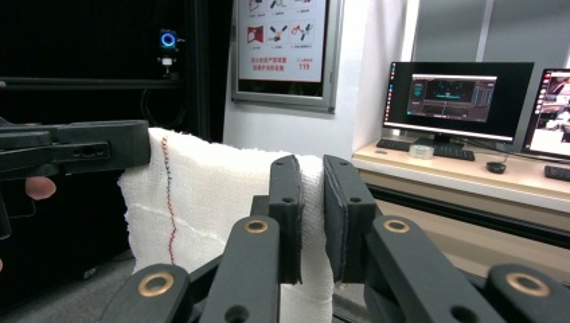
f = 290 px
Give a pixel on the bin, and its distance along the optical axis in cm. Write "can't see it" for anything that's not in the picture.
can't see it

towel visible? (Y/N)
Y.

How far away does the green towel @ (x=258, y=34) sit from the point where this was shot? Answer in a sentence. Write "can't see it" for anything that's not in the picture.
can't see it

